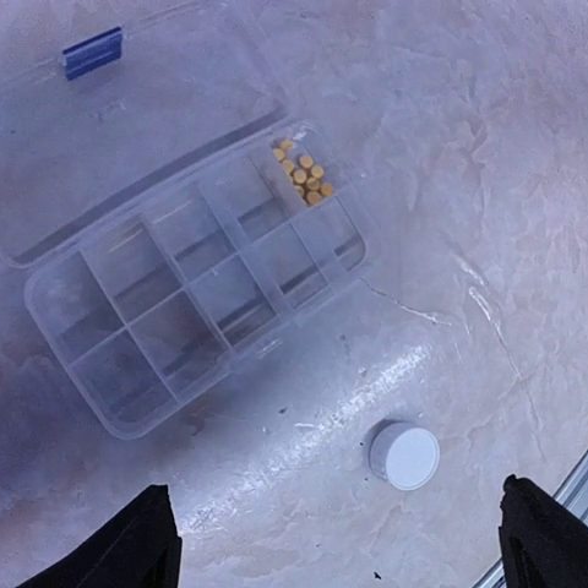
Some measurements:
How far are the fingers' ends from the white cap at (403,452)?

0.088 meters

Distance and direction, both horizontal and vertical, from the gripper's aim to the blue latch at (91,54)?

0.094 meters to the left and 0.112 meters up

How far forward until the jaws are level with the blue latch at (91,54)?

0.096 meters

